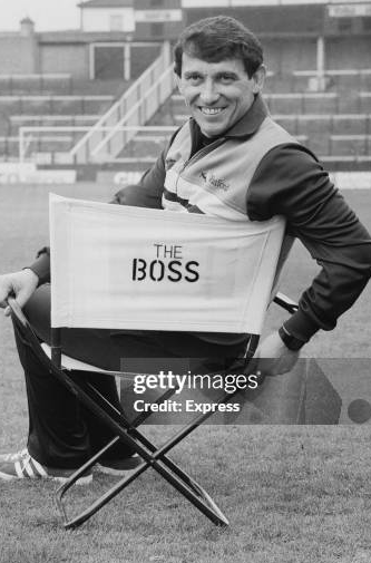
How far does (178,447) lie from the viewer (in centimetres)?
405

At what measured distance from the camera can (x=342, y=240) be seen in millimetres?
2828

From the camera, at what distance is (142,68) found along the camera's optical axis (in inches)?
1785

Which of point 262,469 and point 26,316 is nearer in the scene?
point 26,316

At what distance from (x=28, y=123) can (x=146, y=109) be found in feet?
14.5

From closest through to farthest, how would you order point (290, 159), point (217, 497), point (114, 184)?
point (290, 159) → point (217, 497) → point (114, 184)

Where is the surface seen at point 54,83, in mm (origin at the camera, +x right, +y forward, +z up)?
(-5337, 44453, 8051)

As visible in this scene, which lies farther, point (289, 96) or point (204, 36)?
point (289, 96)

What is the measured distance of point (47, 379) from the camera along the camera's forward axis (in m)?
3.27

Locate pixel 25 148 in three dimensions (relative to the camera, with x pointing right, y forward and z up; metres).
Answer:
(-5.45, 37.21, 4.51)

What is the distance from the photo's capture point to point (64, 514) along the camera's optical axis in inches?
124

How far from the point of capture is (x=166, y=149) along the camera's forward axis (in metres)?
3.26

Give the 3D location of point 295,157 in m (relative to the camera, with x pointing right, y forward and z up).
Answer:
(0.29, 2.86, 0.32)

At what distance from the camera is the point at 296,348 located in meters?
2.92

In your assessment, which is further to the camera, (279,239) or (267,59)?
(267,59)

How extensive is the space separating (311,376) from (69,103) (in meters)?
39.4

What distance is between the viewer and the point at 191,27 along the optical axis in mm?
2926

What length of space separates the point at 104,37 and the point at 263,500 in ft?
153

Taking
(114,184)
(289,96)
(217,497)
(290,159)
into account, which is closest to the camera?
(290,159)

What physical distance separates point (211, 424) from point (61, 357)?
153 cm

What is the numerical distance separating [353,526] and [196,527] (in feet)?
1.47

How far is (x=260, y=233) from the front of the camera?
2.87 metres

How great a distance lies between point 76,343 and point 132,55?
43993 mm
